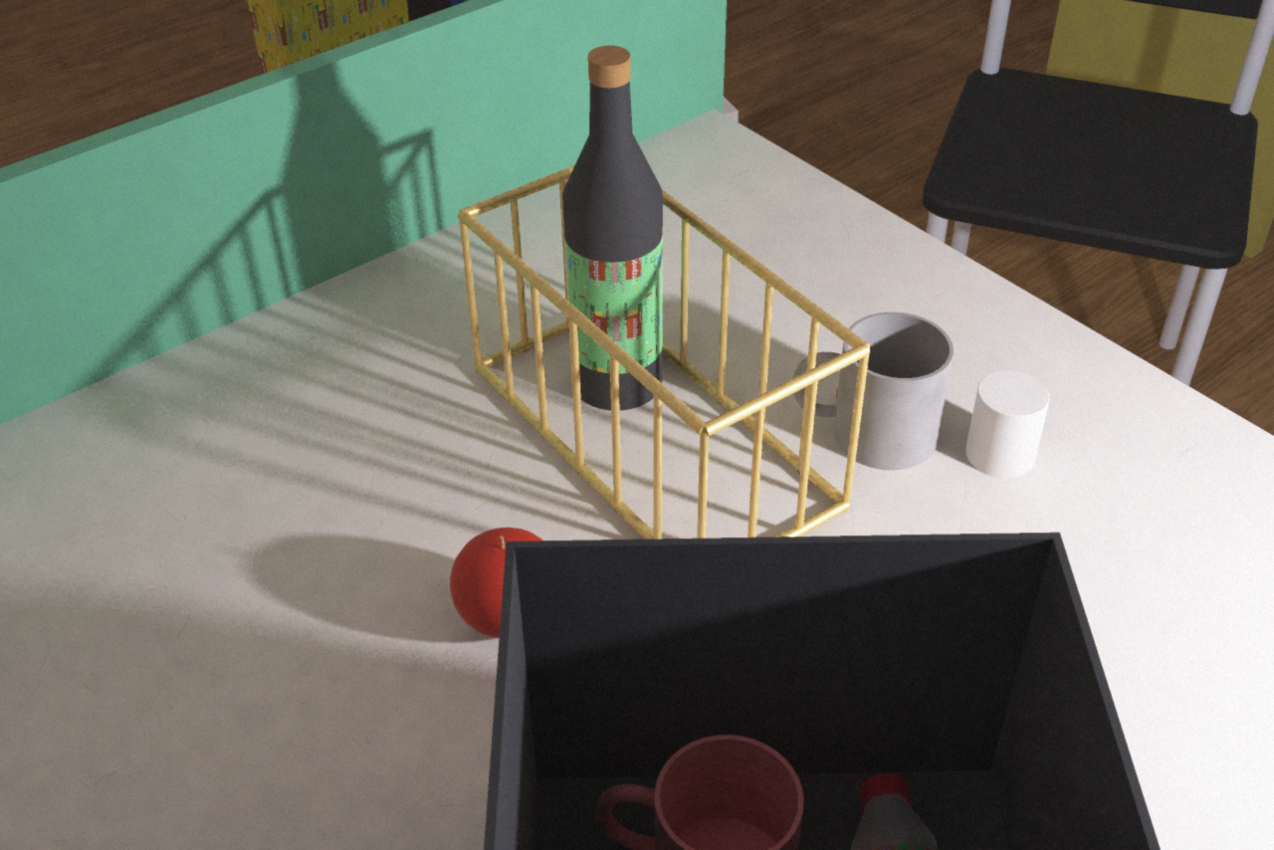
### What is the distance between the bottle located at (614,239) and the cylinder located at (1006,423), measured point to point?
0.326 m

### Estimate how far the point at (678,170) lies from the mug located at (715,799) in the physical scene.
0.753 m

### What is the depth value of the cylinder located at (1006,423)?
1.085 m

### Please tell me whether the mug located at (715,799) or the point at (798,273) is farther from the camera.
the point at (798,273)

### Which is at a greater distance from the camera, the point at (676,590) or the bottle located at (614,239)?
the bottle located at (614,239)

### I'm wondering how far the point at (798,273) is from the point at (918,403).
0.275 m

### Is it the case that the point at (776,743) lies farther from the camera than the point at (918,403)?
no

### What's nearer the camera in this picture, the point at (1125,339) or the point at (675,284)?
the point at (675,284)

